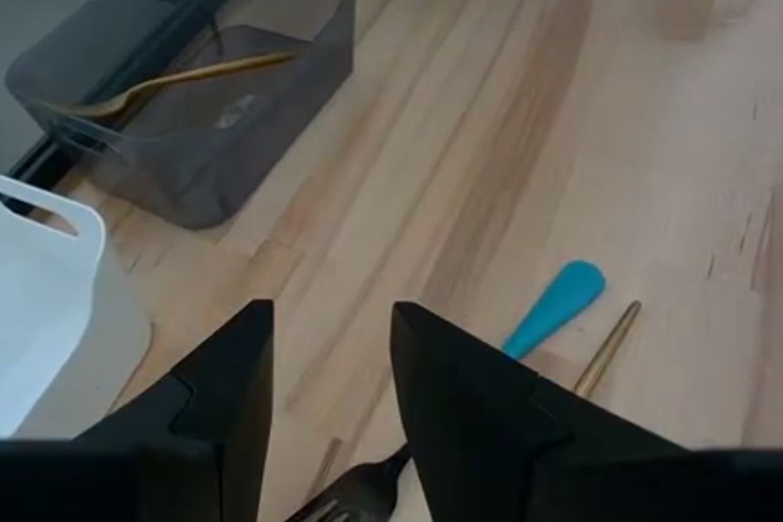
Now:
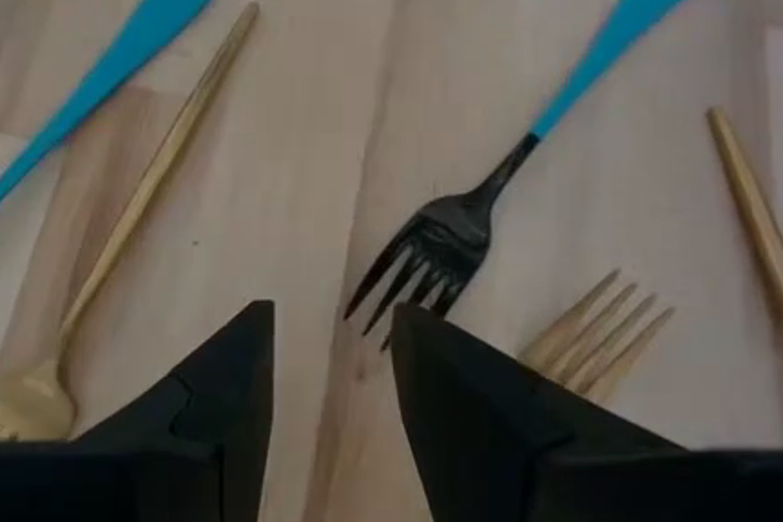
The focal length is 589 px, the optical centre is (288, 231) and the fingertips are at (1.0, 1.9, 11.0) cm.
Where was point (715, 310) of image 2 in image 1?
out of view
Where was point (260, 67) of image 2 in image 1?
[645, 352]
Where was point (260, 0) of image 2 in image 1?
[641, 300]
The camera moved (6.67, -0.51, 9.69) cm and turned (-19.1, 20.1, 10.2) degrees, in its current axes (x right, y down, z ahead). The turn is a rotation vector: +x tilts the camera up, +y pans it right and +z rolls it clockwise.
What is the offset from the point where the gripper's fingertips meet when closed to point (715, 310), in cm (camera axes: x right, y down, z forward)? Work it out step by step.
In image 1: out of view, so can't triangulate
Estimated depth: about 18.5 cm
Right of the camera: about 13.6 cm
Down from the camera: about 2.5 cm
Offset = (right, down, depth) - fingertips = (13.6, 2.5, 18.5) - (1.0, 1.9, 11.0) = (12.6, 0.6, 7.5) cm
Between the fingers? no
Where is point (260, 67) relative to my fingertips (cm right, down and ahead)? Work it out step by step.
In image 1: (645, 352)
Lens distortion: small
With the camera's turn undone = (645, 352) rotated by (19.1, -20.1, -10.2) degrees = (401, 110)
Shift in x = 401 - 260 = 141 px
Pixels from centre = 401 - 288 = 113 px
Depth = (focal length * move right - pixels from centre * move ahead) / shift = (589 * 6.67 - 113 * 9.69) / 141 = (3928.63 - 1094.97) / 141 = 2833.66 / 141 = 20.1 cm
Right of the camera = (x - centre x) * depth / focal length = (260 - 288) * 20.1 / 589 = -1.0 cm
Down from the camera = (y - centre y) * depth / focal length = (67 - 231) * 20.1 / 589 = -5.6 cm
Offset = (right, down, depth) - fingertips = (-1.0, -5.6, 20.1) - (1.0, 1.9, 11.0) = (-2.0, -7.5, 9.1) cm
Between the fingers? no
